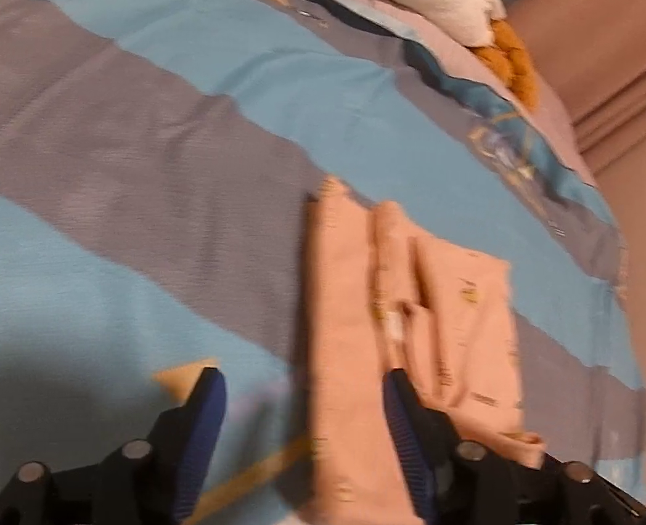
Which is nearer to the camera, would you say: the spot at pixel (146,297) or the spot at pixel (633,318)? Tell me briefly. The spot at pixel (146,297) is the nearer one.
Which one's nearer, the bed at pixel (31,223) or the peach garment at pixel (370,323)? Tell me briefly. The bed is closer.
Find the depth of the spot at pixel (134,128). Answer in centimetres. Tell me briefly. It's 21.4 centimeters away.
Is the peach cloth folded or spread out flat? The peach cloth is loosely folded.
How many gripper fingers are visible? Two fingers
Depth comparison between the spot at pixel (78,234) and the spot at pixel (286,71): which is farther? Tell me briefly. The farther one is the spot at pixel (286,71).
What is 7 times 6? 42
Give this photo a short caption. Gripper above fabric on a striped bed
